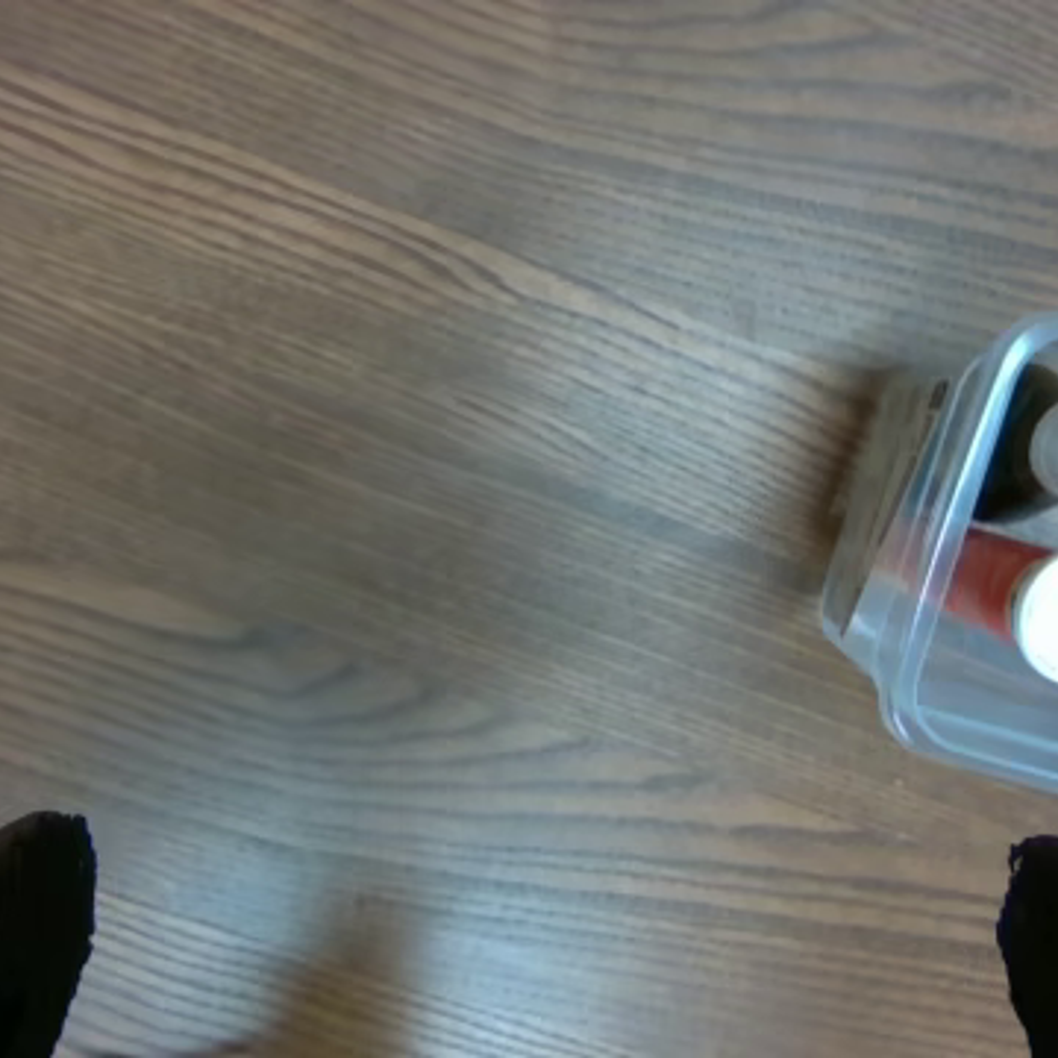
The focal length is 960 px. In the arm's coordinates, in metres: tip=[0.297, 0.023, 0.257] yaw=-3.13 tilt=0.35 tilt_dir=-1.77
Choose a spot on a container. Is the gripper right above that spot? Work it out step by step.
Container: at (889, 603)
Going straight down, the gripper lands at: (490, 538)
Error right in the image ≈ 0.116 m
Error up in the image ≈ -0.008 m
Image right, in the arm's axes = (cos(yaw), sin(yaw)) = (cos(-3.13), sin(-3.13)) = (-1.000, -0.012)
Image up, in the arm's axes = (-sin(yaw), cos(yaw)) = (0.012, -1.000)
Move = error right · image right + error up · image up = 0.116 · (-1.000, -0.012) + (-0.008) · (0.012, -1.000) = (-0.116, 0.007) m
Goal = tip + move = (0.297, 0.023) + (-0.116, 0.007) = (0.181, 0.030) m
Length of the move = √((-0.116)² + 0.007²) = 0.116 m
Lined up (within 0.02 m)? 0.116 ≥ 0.02, so no
